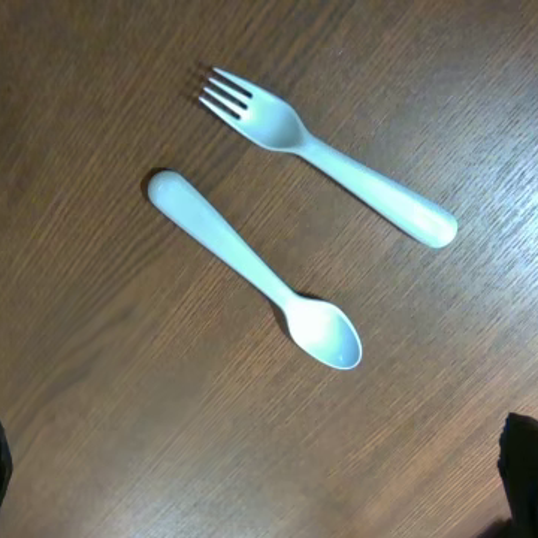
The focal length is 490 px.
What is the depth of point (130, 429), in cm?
32.3
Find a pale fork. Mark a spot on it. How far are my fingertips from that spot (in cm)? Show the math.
Where the fingertips would meet: at (241, 445), depth ≈ 9.5 cm
Pale fork: at (257, 112), depth ≈ 25.0 cm
Forward = object depth - fingertip depth = 25.0 - 9.5 = 15.5 cm
Right of the fingertips ≈ 0.8 cm
Down from the fingertips ≈ -11.4 cm
Total distance = √(forward² + right² + down²) = √(15.5² + 0.8² + (-11.4)²) = 19.3 cm
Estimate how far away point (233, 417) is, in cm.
32.1
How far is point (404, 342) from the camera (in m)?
0.304
